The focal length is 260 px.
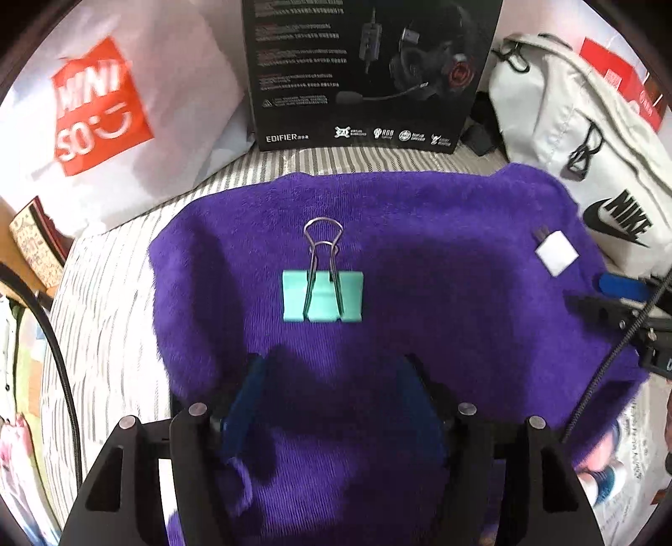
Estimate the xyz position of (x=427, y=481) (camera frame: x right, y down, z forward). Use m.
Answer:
(0.049, 0.097, 0.099)

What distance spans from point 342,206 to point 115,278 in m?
0.186

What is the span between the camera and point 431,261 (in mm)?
159

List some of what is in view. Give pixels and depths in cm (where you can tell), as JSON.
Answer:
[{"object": "teal binder clip", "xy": [322, 296], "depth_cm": 13.0}, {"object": "adapter", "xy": [555, 252]}, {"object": "black headset box", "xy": [370, 72], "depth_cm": 15.2}, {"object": "purple towel", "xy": [420, 294], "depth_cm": 14.8}, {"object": "white shopping bag", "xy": [105, 109]}]

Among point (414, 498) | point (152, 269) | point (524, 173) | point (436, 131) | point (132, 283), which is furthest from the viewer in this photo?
point (436, 131)

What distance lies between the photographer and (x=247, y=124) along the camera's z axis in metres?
0.194

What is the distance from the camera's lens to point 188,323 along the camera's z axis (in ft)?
0.347

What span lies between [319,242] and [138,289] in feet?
0.450

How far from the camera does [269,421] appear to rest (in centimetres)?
11.3

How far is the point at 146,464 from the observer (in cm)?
5.0

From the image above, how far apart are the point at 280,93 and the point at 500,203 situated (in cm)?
20.3

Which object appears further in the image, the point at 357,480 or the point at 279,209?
the point at 279,209

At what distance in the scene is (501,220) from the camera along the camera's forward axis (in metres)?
0.176

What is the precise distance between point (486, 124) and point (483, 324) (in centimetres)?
27.2

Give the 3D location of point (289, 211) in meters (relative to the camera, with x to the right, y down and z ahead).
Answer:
(-0.026, -0.048, 0.149)

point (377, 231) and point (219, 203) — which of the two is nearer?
point (219, 203)

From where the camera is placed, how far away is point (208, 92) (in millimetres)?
130

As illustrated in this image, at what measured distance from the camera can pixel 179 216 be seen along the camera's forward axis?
131 mm
